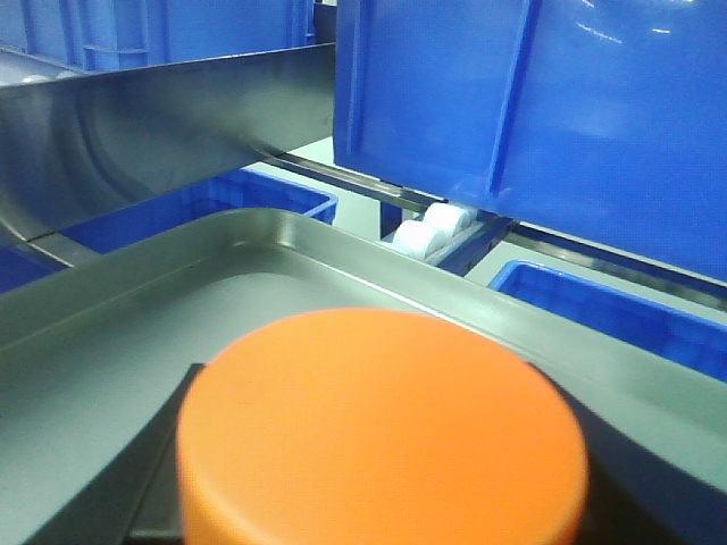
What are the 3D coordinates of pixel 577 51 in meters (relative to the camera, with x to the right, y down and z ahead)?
(0.113, -0.107, 0.298)

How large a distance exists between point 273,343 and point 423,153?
301 millimetres

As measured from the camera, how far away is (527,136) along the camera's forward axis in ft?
1.08

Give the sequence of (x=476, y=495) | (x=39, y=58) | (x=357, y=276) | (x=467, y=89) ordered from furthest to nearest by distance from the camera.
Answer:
1. (x=39, y=58)
2. (x=467, y=89)
3. (x=357, y=276)
4. (x=476, y=495)

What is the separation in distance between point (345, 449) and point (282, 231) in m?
0.24

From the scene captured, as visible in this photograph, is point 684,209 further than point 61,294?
Yes

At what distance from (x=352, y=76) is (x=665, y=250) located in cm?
21.6

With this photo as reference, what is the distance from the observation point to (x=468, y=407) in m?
0.07

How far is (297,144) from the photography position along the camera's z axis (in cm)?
51.2

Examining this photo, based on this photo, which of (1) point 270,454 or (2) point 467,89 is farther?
(2) point 467,89

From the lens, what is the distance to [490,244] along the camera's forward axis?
1.244 ft

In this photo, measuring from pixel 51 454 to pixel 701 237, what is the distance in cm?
31.2

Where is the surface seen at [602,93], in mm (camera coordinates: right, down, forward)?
(127, -85, 300)

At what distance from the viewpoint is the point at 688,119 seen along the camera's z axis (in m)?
0.28

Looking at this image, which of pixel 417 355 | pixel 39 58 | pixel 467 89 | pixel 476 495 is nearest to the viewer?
pixel 476 495

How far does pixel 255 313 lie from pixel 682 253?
231mm

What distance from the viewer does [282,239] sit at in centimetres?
30.3

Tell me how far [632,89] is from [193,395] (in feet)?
0.95

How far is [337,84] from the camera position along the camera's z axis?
0.39 metres

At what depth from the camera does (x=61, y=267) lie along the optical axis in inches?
11.89

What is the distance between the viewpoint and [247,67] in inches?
16.64

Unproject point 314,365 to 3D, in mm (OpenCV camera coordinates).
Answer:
(-7, 16, 79)
